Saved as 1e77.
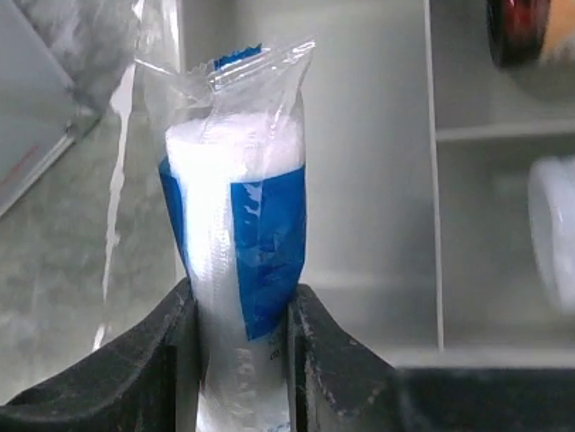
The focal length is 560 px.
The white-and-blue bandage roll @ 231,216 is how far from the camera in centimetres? 11.3 cm
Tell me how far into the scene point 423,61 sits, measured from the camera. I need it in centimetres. 20.1 cm
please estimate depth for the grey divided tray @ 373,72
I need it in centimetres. 20.6 cm
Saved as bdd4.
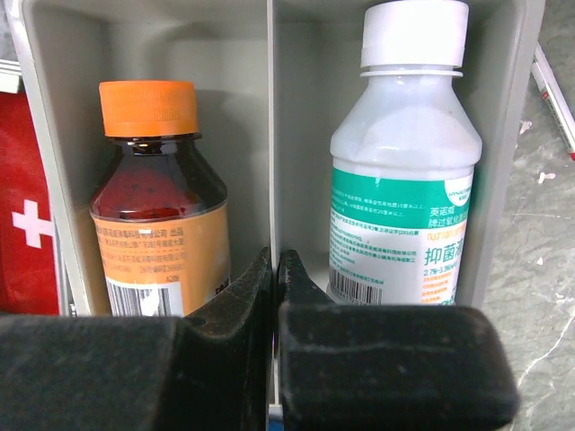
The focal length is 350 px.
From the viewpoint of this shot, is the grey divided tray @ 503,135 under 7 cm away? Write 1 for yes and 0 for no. 0
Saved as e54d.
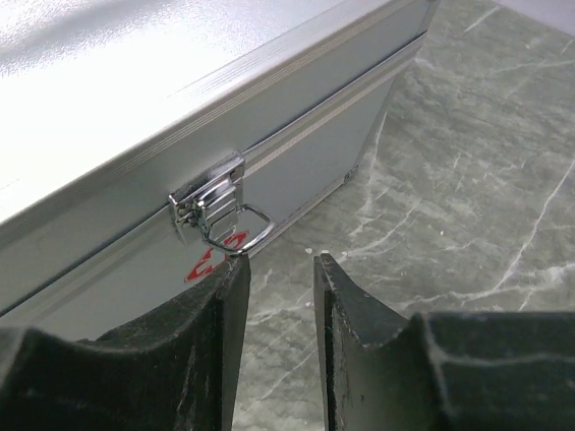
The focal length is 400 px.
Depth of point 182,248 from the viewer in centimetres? 16.8 cm
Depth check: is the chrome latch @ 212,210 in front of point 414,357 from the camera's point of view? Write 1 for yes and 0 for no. 0
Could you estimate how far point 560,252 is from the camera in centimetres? 28.7 cm
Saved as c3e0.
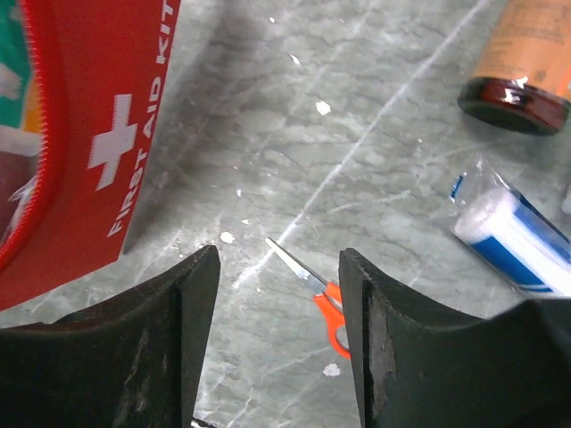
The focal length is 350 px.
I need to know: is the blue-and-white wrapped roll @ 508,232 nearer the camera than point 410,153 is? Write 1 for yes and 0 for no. 1
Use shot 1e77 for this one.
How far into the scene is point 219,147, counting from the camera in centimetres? 11.1 cm
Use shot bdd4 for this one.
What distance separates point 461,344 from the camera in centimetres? 3.2 cm
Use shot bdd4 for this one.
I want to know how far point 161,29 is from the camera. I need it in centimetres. 12.6 cm
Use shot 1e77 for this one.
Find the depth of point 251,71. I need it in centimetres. 12.4 cm
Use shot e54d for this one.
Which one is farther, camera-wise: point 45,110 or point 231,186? Point 231,186
